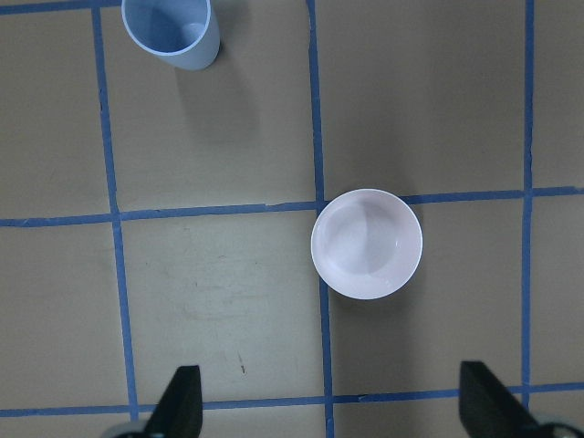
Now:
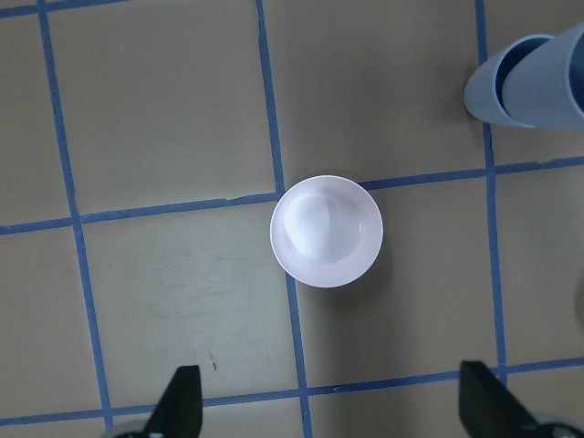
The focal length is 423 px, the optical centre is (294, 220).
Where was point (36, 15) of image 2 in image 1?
[88, 10]
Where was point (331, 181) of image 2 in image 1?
[373, 194]
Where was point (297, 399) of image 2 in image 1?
[322, 406]
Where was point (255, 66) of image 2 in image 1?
[303, 75]
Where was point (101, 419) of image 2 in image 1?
[127, 414]
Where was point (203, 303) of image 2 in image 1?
[235, 306]
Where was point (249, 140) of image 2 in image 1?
[293, 148]
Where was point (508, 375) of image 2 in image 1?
[531, 394]
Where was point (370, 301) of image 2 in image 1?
[401, 314]
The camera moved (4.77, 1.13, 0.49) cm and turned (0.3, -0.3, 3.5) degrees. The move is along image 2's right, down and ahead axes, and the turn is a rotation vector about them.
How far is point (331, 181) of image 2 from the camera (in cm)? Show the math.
Match in image 1: (373, 194)
Lens distortion: small
With the camera's turn undone = (373, 194) rotated by (-0.3, 0.3, -3.5) degrees = (374, 191)
Shift in x = 374 − 331 = 43 px
Pixels from centre = 374 − 294 = 80 px
Depth = (focal length × move right − pixels from centre × move ahead) / shift = (423 × 4.77 − 80 × 0.49) / 43 = (2017.71 − 39.2) / 43 = 1978.51 / 43 = 46.0 cm
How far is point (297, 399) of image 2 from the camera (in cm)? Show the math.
Match in image 1: (322, 406)
Lens distortion: small
With the camera's turn undone = (322, 406) rotated by (-0.3, 0.3, -3.5) degrees = (336, 407)
Shift in x = 336 − 297 = 39 px
Pixels from centre = 336 − 294 = 42 px
Depth = (focal length × move right − pixels from centre × move ahead) / shift = (423 × 4.77 − 42 × 0.49) / 39 = (2017.71 − 20.58) / 39 = 1997.13 / 39 = 51.2 cm
